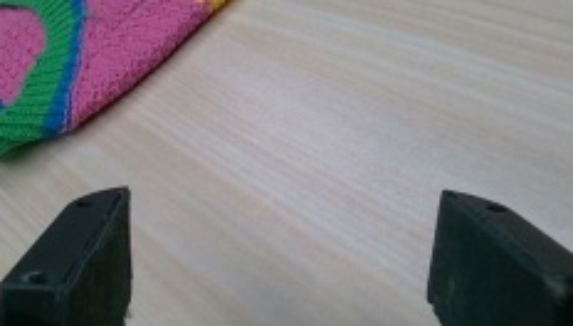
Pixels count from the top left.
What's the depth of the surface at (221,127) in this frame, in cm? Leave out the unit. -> 17.4
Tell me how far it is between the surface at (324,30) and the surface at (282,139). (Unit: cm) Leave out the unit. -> 4.5
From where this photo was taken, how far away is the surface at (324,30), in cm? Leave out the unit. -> 18.6
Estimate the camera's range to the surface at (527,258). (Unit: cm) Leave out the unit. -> 7.6
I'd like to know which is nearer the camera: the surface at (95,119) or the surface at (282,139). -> surface at (282,139)
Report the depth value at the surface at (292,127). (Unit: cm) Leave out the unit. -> 16.7
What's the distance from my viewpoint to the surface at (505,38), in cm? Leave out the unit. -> 16.6
